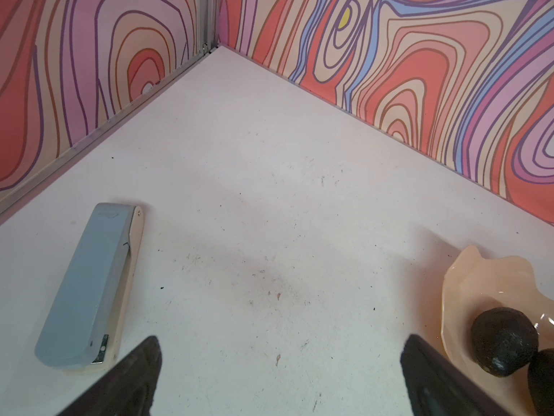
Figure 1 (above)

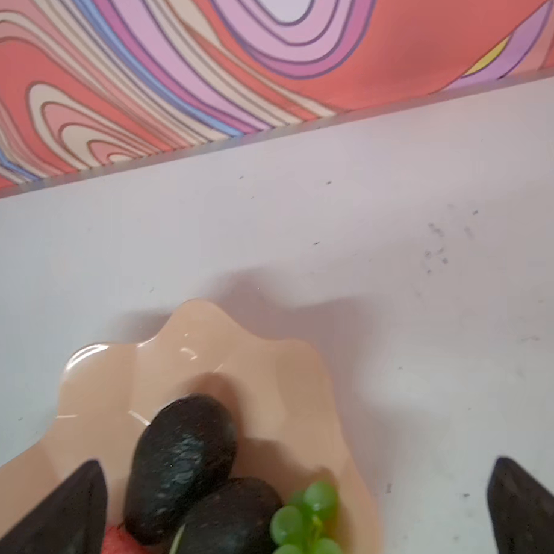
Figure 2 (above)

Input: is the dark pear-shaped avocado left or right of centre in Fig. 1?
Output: right
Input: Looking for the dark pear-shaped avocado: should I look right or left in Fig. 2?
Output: left
